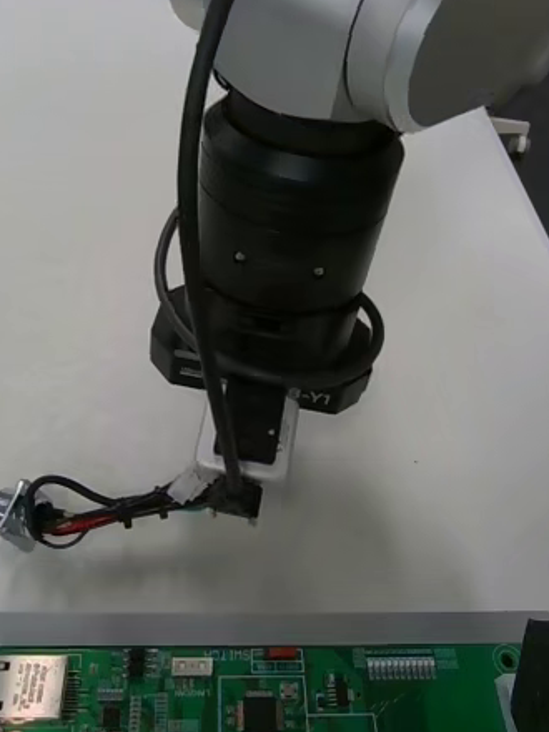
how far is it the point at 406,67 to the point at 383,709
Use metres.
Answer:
Approx. 0.198 metres.
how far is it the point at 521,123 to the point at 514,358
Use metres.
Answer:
Approx. 2.077 metres.
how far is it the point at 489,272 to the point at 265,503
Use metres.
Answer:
Approx. 0.293 metres.
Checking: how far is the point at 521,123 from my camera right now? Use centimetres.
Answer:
Approx. 228.1 centimetres.
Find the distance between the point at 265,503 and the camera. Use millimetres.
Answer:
Approx. 420 millimetres.
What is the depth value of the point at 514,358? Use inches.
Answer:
Approx. 19.9 inches.
